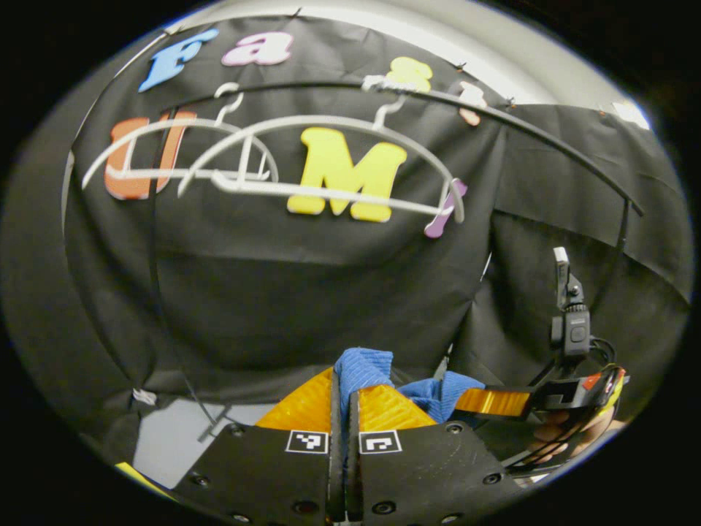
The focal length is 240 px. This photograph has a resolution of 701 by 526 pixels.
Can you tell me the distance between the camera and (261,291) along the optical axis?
696 mm

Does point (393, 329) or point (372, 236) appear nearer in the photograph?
point (372, 236)

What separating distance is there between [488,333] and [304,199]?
112.5 centimetres

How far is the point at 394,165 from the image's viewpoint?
654 mm

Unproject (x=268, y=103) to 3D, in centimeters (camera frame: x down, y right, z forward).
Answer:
(-48.2, -21.5, 44.9)

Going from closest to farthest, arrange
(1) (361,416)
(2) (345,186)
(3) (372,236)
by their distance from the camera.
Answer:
(1) (361,416) → (2) (345,186) → (3) (372,236)

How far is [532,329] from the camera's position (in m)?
0.826

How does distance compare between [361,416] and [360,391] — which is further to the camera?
[360,391]

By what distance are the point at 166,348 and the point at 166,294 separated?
1.030 feet

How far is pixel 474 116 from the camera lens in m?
0.634

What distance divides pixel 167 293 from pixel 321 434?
0.752 meters

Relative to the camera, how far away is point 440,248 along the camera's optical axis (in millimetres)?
854

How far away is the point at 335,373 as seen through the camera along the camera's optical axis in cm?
12.3

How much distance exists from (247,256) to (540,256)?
3.950 ft

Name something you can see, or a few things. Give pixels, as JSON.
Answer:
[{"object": "blue garment", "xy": [364, 371]}]

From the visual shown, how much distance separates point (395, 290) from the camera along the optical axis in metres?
0.899

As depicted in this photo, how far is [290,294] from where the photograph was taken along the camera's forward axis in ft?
2.437

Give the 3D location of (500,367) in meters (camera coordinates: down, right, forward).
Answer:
(0.643, 0.828, 0.962)
